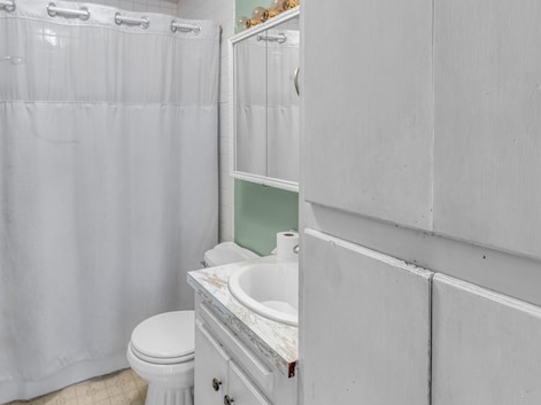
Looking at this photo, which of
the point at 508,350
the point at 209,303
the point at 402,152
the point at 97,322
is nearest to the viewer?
the point at 508,350

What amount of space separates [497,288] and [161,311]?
2.06 metres

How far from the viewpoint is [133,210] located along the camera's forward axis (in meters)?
2.15

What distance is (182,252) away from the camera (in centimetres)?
231

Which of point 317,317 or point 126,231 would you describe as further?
point 126,231

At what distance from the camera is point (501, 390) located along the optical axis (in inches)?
19.4

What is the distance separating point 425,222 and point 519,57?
225 mm

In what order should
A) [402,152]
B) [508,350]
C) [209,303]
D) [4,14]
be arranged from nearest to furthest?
1. [508,350]
2. [402,152]
3. [209,303]
4. [4,14]

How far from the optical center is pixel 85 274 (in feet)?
6.71

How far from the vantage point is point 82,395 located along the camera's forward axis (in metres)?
2.00

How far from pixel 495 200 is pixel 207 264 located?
1.70m

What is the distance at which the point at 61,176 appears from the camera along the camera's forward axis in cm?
195

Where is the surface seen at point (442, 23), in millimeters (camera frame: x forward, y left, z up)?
(537, -223, 233)

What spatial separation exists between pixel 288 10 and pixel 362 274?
46.4 inches

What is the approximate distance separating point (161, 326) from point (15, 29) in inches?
61.5

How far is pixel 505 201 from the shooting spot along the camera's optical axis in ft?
1.57

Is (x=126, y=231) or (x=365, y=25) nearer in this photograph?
(x=365, y=25)

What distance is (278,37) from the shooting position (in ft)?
5.16

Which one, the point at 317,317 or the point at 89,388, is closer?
the point at 317,317

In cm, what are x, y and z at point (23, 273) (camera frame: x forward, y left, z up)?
(189, 124, -36)

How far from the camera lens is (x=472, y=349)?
0.52 m

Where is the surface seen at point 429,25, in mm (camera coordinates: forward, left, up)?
(556, -212, 239)

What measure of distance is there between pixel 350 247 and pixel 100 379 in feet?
6.65
